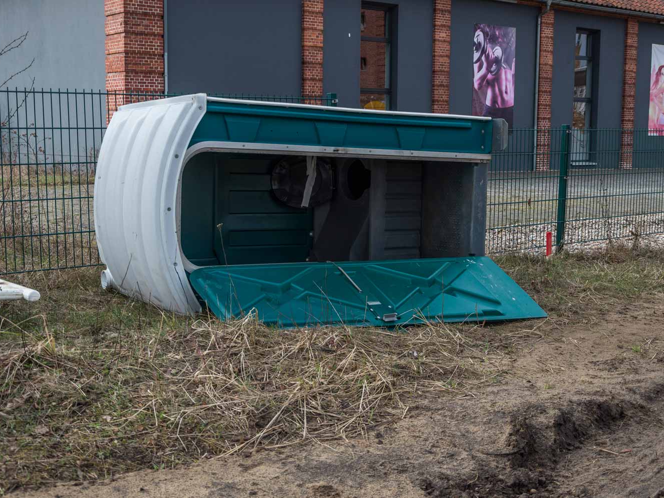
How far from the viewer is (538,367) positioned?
17.2ft

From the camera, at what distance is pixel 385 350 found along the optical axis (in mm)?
5253

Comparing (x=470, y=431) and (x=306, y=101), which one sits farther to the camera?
(x=306, y=101)

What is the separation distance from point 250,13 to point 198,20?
147 cm

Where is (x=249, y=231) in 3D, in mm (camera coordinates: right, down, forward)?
(-798, -173, 7421)

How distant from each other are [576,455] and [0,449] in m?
2.79

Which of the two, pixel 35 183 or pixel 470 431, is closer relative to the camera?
pixel 470 431

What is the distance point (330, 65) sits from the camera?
20.0 meters

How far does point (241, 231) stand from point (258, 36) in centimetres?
1206

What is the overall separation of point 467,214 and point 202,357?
3.49 m

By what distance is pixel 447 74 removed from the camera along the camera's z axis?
22668 mm

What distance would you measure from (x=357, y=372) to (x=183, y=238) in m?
2.86

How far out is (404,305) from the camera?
6.16 metres

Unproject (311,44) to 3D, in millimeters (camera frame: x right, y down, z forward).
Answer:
(-510, -5095, 19213)

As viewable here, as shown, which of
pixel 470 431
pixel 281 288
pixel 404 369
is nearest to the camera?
pixel 470 431

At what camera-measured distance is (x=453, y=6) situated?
22640mm

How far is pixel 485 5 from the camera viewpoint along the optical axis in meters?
23.4

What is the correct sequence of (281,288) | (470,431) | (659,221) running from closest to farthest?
(470,431) → (281,288) → (659,221)

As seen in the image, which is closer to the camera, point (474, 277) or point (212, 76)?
point (474, 277)

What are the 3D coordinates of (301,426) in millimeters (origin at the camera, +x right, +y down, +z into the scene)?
(-159, 930, 4037)

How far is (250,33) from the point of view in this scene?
18205 millimetres

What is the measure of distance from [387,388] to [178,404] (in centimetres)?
125

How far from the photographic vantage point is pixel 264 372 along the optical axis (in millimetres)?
4607
